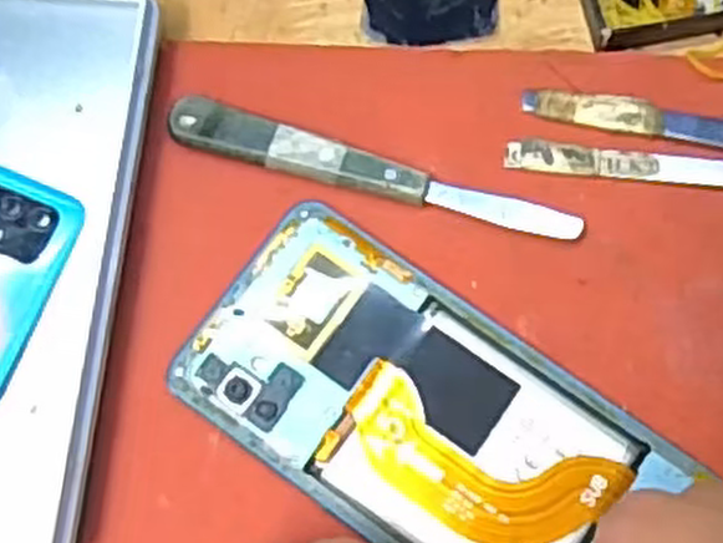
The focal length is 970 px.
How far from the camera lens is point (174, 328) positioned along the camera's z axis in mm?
305

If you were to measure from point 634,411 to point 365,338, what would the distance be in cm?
8.3

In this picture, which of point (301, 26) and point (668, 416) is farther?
point (301, 26)

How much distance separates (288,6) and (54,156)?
3.67 inches

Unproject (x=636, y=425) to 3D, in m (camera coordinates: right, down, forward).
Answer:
(0.081, 0.045, 0.283)

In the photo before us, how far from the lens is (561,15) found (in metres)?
0.33

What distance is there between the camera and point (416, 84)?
31.9cm

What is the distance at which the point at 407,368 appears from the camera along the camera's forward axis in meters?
0.29

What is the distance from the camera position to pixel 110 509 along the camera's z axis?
0.29 m

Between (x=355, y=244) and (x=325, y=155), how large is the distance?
1.18 inches

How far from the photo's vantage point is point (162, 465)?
0.962ft

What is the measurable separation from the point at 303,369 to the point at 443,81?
10.6cm

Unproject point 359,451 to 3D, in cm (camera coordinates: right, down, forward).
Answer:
(0.0, 5.2, 28.5)

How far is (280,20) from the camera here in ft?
1.09

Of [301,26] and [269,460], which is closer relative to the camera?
[269,460]

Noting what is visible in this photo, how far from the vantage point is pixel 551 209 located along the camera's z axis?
0.30m

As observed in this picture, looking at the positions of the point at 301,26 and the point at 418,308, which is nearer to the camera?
the point at 418,308

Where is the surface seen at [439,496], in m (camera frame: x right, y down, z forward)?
(0.023, 0.064, 0.279)

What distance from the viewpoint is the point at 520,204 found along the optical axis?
11.99 inches

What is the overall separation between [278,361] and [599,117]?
0.13 meters

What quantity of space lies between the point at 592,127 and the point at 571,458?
0.346 feet
